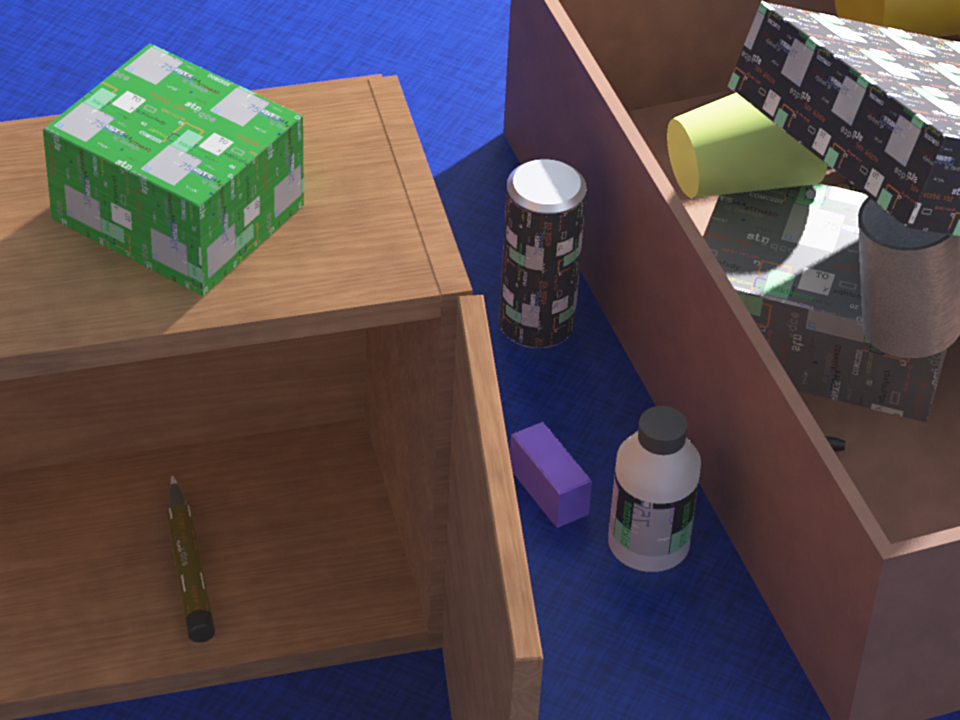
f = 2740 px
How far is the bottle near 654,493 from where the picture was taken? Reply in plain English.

Looks like 171 cm.

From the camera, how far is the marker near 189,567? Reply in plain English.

Around 170 cm.

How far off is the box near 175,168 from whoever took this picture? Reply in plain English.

Somewhere near 146 cm.

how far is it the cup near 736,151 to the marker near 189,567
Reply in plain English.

About 47 cm apart.

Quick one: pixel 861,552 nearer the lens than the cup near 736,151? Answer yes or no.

Yes

